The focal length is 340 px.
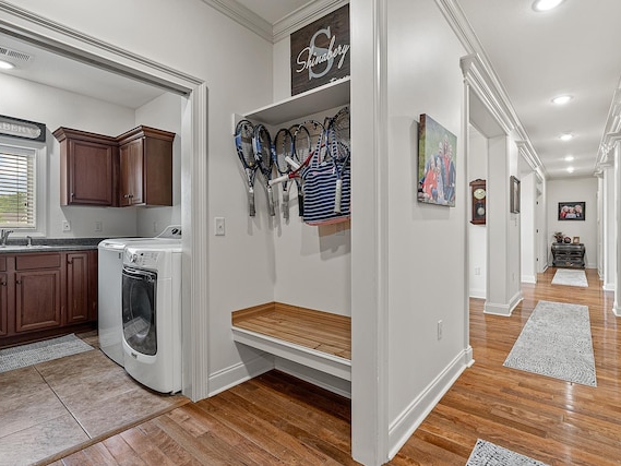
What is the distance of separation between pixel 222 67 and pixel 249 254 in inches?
50.3

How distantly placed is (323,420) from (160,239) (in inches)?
92.9

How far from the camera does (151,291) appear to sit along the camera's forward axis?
2.25m

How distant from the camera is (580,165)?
296 inches

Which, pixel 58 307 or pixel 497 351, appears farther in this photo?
pixel 58 307

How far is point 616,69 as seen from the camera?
3.03 m

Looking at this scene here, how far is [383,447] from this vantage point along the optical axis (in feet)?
5.02

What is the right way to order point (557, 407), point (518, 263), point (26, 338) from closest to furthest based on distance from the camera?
point (557, 407) → point (26, 338) → point (518, 263)

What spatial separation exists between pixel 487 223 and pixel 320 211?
303 centimetres

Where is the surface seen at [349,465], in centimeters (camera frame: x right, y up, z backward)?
(18, -106, -154)

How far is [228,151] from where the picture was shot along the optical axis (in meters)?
2.30

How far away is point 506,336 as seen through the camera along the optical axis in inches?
130

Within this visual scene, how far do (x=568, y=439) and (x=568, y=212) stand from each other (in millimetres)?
9652

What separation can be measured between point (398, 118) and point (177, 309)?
175 cm

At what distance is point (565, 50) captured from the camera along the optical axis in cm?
271

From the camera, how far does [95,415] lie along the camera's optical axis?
205 centimetres

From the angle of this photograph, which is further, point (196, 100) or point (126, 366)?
point (126, 366)

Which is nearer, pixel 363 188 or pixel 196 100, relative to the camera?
pixel 363 188

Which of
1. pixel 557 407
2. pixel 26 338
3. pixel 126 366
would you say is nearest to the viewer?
pixel 557 407

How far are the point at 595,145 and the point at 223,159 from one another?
6.76 metres

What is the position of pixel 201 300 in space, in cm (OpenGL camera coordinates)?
(-67, -42, -213)

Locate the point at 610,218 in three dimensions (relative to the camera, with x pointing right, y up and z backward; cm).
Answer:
(508, 24, -547)

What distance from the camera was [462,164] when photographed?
252 centimetres
